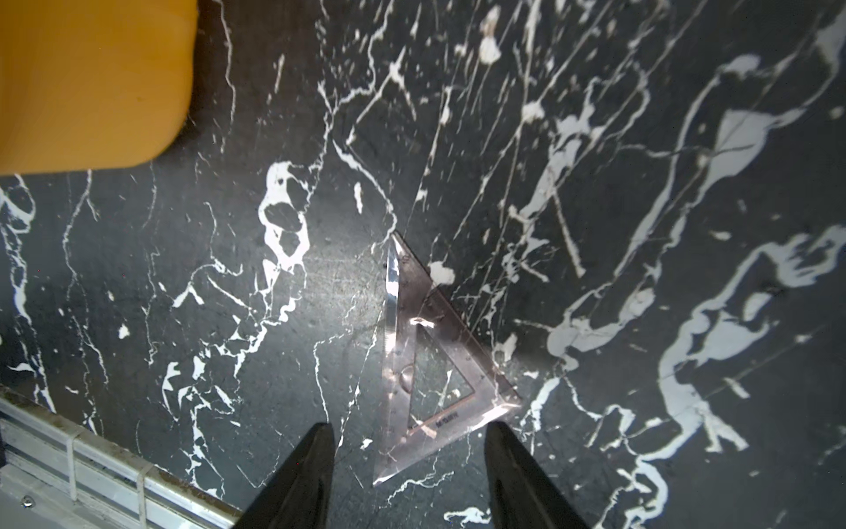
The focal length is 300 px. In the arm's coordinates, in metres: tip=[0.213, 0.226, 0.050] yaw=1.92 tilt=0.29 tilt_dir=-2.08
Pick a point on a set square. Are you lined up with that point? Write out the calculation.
Set square: at (397, 329)
Spot straight below the gripper: (429, 367)
Gap right in the picture ~ -0.014 m
Gap up in the picture ~ 0.016 m
Picture right, in the arm's axes = (cos(yaw), sin(yaw)) = (cos(1.92), sin(1.92)) = (-0.342, 0.940)
Picture up, in the arm's axes = (-sin(yaw), cos(yaw)) = (-0.940, -0.342)
Move = gap right * picture right + gap up * picture up = -0.014 * (-0.342, 0.940) + 0.016 * (-0.940, -0.342) = (-0.010, -0.019) m
Target = tip + move = (0.213, 0.226) + (-0.010, -0.019) = (0.203, 0.207) m
Length of the move = sqrt((-0.010)**2 + (-0.019)**2) = 0.021 m
Lined up (within 0.02 m)? 0.021 >= 0.02, so no
